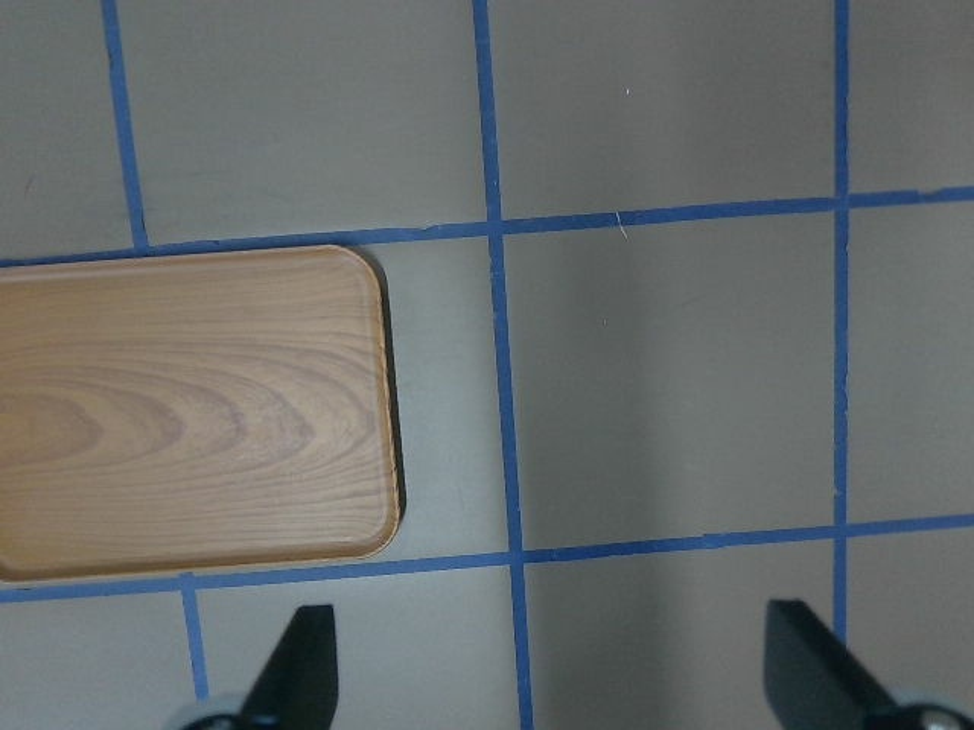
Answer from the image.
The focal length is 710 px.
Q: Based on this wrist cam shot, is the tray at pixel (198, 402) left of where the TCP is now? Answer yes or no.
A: Yes
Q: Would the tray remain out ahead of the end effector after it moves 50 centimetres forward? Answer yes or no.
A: No
